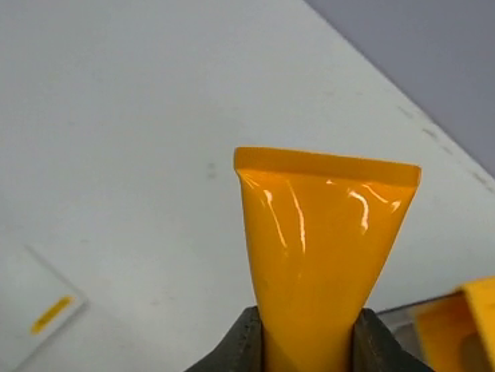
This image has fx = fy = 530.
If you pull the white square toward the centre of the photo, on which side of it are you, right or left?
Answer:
right
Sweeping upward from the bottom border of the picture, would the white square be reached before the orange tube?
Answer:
yes
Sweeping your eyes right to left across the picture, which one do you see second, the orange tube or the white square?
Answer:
the white square
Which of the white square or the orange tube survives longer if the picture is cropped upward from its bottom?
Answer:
the orange tube
